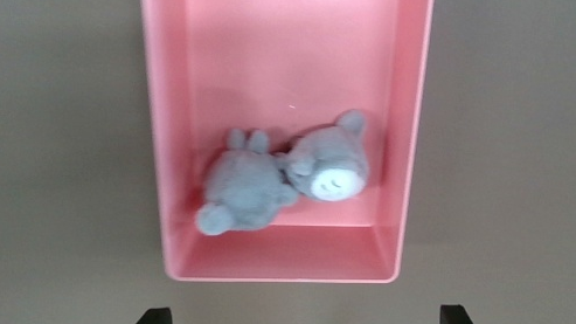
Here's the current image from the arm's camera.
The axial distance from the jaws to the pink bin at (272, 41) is 13.2 inches.
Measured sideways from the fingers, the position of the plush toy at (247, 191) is 3.1 inches left.
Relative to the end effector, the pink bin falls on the left.
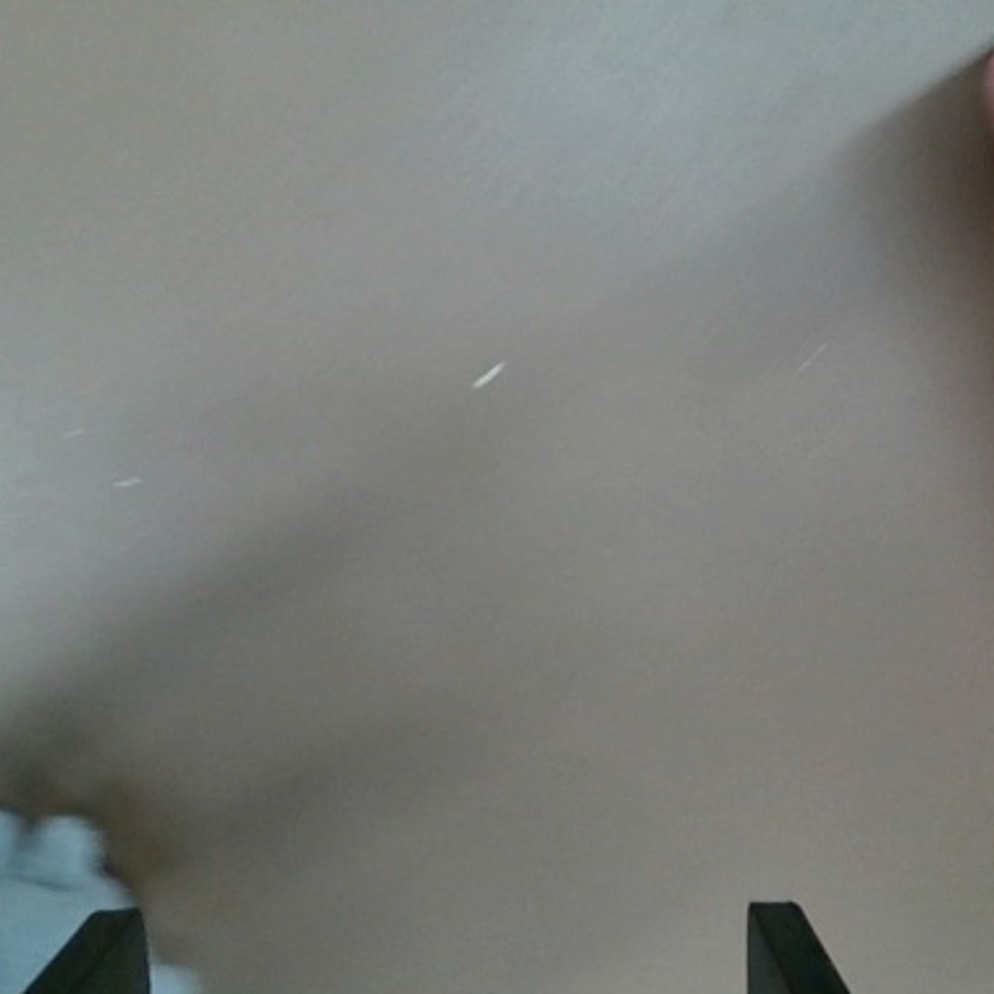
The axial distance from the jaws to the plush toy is 8.1 inches.
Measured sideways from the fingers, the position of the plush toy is 6.6 inches left.
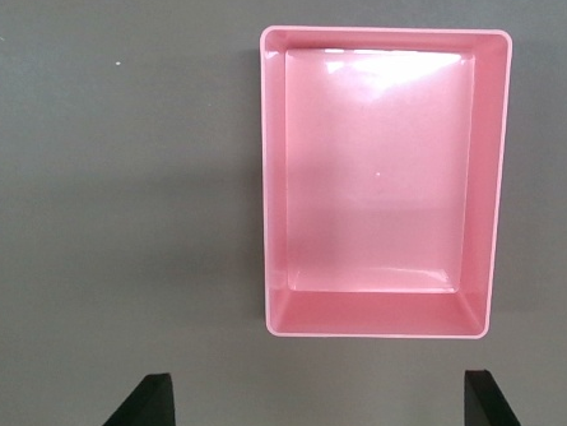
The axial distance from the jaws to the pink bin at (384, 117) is 17.0 inches.
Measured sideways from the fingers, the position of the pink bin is 2.1 inches right.
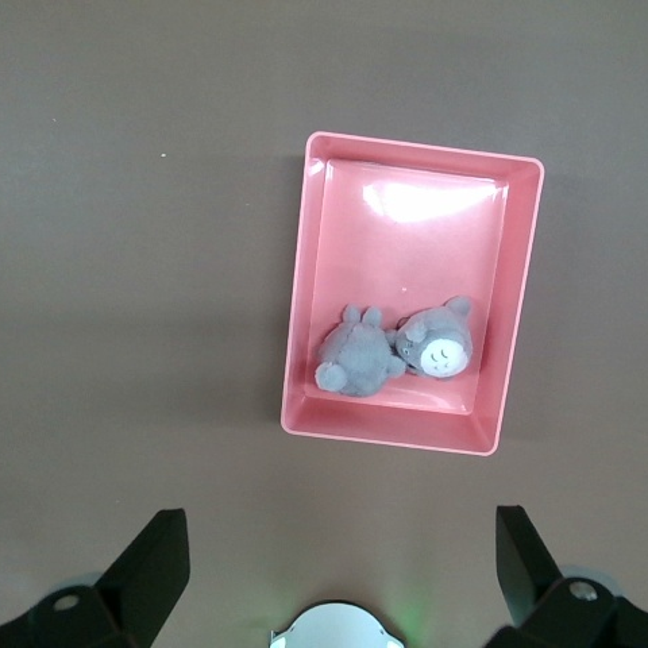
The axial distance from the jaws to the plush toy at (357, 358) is 17.0 inches.
